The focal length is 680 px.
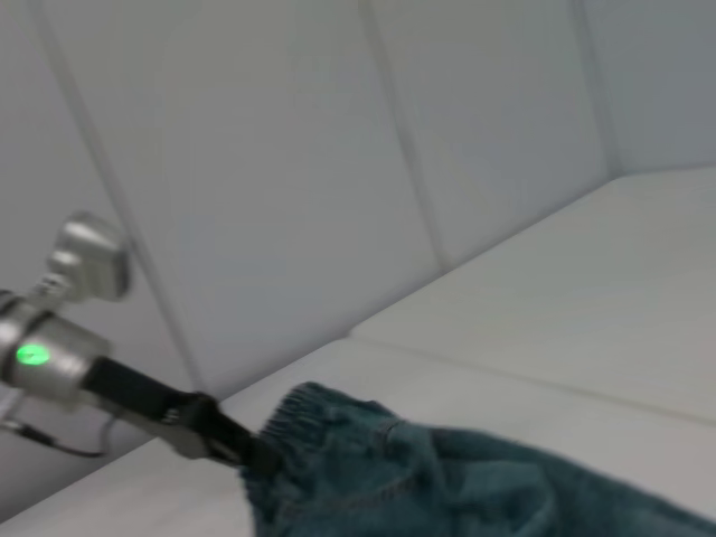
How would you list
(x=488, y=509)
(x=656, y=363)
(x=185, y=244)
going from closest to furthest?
(x=488, y=509)
(x=656, y=363)
(x=185, y=244)

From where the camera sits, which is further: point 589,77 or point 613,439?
point 589,77

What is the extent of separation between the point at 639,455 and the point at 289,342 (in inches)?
19.71

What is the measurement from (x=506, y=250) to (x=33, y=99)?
644 millimetres

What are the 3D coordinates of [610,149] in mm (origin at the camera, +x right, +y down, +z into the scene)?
(390, -193, 1087)

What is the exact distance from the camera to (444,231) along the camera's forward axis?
960 mm

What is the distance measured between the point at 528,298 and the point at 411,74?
0.33m

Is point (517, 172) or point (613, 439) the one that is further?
point (517, 172)

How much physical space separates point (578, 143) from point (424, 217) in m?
0.30

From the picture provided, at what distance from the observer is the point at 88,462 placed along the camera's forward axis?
30.49 inches

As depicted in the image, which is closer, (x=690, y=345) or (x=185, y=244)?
(x=690, y=345)

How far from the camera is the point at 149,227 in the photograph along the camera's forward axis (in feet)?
2.47

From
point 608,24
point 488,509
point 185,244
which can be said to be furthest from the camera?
point 608,24

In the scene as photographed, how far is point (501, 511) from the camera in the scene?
0.42 metres

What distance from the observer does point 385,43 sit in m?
0.87

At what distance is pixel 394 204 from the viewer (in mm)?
910

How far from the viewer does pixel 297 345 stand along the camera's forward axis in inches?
34.49

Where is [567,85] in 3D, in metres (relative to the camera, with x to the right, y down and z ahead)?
(0.305, -0.279, 1.029)

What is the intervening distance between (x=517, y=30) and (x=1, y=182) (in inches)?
27.29

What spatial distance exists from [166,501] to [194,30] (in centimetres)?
49.3

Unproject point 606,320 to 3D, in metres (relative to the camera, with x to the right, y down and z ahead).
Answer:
(0.237, 0.049, 0.669)

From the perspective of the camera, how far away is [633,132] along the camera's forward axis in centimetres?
104.6

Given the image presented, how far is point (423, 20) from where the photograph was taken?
891 millimetres
